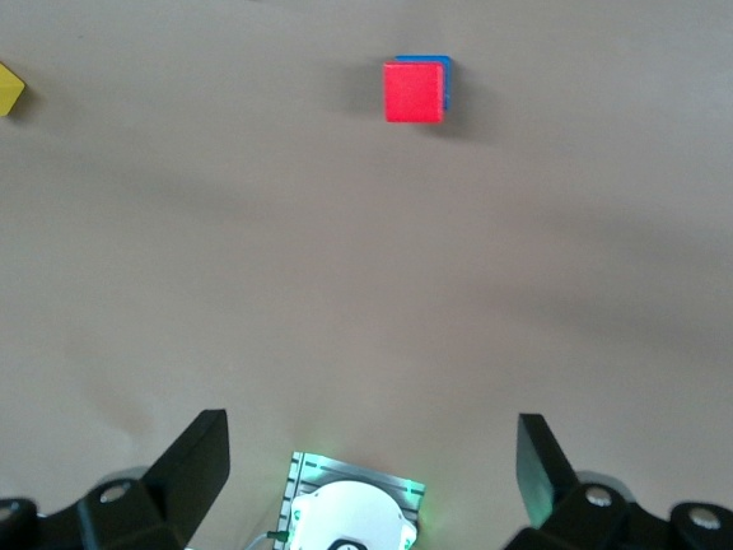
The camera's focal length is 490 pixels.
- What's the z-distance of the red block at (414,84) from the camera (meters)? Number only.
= 0.420
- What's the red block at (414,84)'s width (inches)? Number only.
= 2.0
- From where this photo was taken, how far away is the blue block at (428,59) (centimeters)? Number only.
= 45.6
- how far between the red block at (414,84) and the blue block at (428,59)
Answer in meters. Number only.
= 0.052
